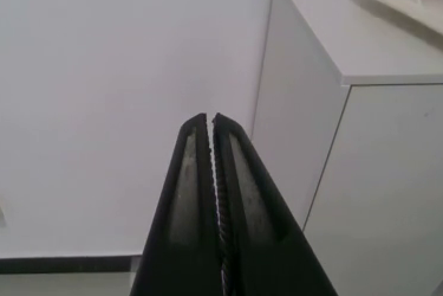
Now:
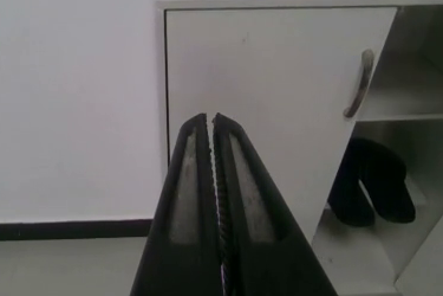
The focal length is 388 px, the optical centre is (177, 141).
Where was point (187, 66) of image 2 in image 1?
[356, 142]
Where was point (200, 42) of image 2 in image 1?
[379, 117]
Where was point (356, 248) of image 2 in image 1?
out of view
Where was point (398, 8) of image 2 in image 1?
out of view
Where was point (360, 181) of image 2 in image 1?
out of view
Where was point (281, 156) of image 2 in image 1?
[424, 223]
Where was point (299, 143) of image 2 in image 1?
out of view
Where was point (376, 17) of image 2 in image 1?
out of view
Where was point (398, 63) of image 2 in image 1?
out of view
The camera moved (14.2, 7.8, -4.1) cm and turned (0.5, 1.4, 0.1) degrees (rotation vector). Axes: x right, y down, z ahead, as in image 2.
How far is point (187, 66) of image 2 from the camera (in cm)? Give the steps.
Match in image 1: (356, 142)
Lens distortion: small
With the camera's turn undone = (356, 142) rotated by (-0.5, -1.4, -0.1) degrees = (345, 145)
Parallax in x = 345 - 187 = 158 px
Pixels from centre = 345 - 177 = 168 px
Depth = (focal length × move right - pixels from centre × move ahead) / parallax = (388 × 14.2 - 168 × (-4.1)) / 158 = (5509.6 - (-688.8)) / 158 = 6198.4 / 158 = 39.2 cm
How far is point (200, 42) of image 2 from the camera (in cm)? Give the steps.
Match in image 1: (379, 117)
Lens distortion: small
With the camera's turn undone = (379, 117) rotated by (-0.5, -1.4, -0.1) degrees = (367, 120)
Parallax in x = 367 - 200 = 167 px
Pixels from centre = 367 - 177 = 190 px
Depth = (focal length × move right - pixels from centre × move ahead) / parallax = (388 × 14.2 - 190 × (-4.1)) / 167 = (5509.6 - (-779)) / 167 = 6288.6 / 167 = 37.7 cm
